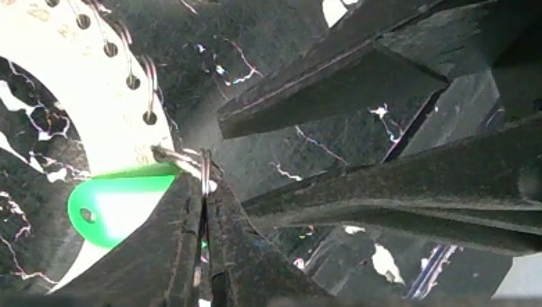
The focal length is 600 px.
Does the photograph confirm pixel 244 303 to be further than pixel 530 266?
No

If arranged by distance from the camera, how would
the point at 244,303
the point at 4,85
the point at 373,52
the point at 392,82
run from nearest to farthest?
the point at 244,303, the point at 373,52, the point at 392,82, the point at 4,85

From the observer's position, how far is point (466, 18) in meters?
0.132

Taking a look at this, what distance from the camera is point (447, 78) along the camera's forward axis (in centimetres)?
17.2

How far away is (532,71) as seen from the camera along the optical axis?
0.153 metres

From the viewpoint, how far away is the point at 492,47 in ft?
0.517

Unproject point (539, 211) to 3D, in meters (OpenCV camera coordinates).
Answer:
(0.058, 0.012, 0.137)

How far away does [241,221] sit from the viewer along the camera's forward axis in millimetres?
110

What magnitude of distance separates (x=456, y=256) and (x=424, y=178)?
25.8cm

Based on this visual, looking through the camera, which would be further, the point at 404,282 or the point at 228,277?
the point at 404,282

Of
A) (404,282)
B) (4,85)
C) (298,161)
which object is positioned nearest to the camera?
(4,85)

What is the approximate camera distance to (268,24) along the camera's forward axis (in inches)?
10.98

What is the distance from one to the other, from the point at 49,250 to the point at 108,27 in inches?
4.50

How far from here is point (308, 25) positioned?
0.955ft

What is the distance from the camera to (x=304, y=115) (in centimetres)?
16.9

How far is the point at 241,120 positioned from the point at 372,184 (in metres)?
0.044

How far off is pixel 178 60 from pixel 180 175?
0.380ft

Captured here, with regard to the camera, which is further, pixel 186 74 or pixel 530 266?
pixel 530 266

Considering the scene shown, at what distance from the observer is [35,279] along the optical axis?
23.8 cm

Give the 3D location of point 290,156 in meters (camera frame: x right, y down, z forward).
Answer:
(0.009, 0.001, 0.295)

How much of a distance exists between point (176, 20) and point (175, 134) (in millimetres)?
49

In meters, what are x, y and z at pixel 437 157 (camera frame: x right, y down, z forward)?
(0.032, 0.001, 0.121)

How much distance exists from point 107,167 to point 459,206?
0.327ft
